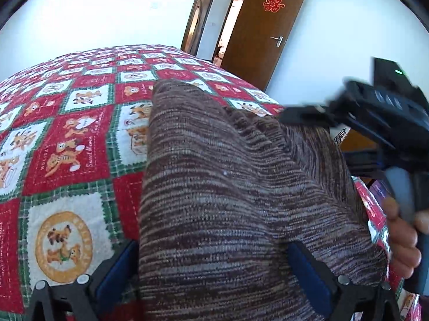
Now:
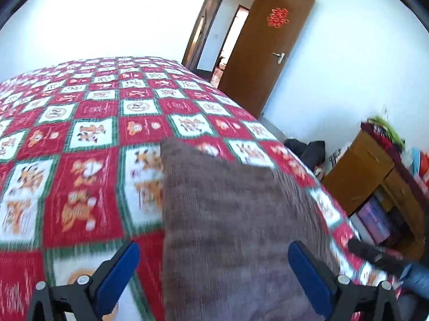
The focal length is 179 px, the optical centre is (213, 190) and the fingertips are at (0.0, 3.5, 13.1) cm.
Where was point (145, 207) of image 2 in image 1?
[137, 148]
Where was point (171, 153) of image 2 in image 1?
[159, 91]
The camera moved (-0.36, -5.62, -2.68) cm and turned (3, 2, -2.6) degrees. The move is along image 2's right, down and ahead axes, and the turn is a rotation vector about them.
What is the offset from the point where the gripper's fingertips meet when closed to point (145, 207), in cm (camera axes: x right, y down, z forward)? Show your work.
Same point in image 1: (137, 148)
Lens distortion: too large to triangulate
Depth by eye ≈ 18.7 cm
Right of the camera ≈ -7.5 cm
Down from the camera ≈ 1.9 cm
From the fingertips = (right, down, depth) - fingertips = (-7.5, 1.9, 18.7) - (0.0, 3.5, 13.1) = (-7.5, -1.6, 5.6) cm
Between the fingers? no
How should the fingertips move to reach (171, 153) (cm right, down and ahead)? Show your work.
Same point in image 1: (159, 91)
Lens distortion: too large to triangulate
Depth by eye ≈ 19.7 cm
Right of the camera ≈ -4.8 cm
Down from the camera ≈ -4.3 cm
From the fingertips = (right, down, depth) - fingertips = (-4.8, -4.3, 19.7) - (0.0, 3.5, 13.1) = (-4.8, -7.8, 6.6) cm
Between the fingers? no
